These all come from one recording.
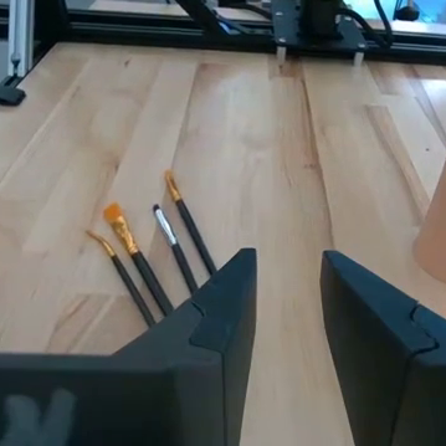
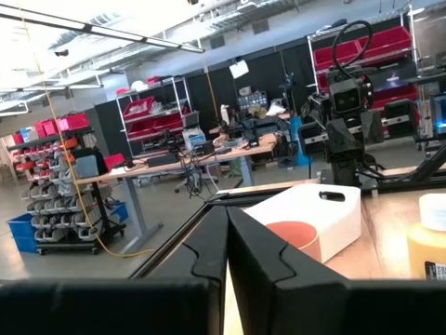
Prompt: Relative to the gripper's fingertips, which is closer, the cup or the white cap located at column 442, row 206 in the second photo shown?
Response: the white cap

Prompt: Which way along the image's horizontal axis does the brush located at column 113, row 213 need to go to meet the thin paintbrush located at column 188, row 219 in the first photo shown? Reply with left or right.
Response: right

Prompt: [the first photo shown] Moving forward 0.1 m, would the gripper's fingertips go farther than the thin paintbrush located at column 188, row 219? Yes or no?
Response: no

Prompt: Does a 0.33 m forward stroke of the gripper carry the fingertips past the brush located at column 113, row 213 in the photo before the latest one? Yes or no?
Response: yes

